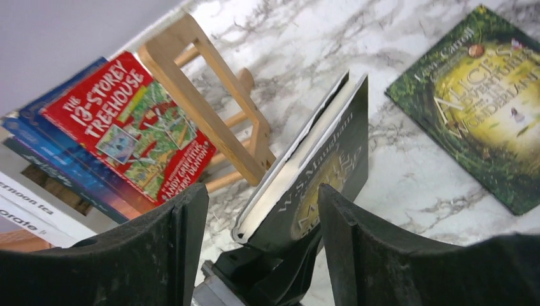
If the gripper moved a little to the right in this view, would it get closer to the red Treehouse book? Answer: No.
Say someone nudges the red Treehouse book straight away from the middle of the picture. Would it slide right or left? Answer: Left.
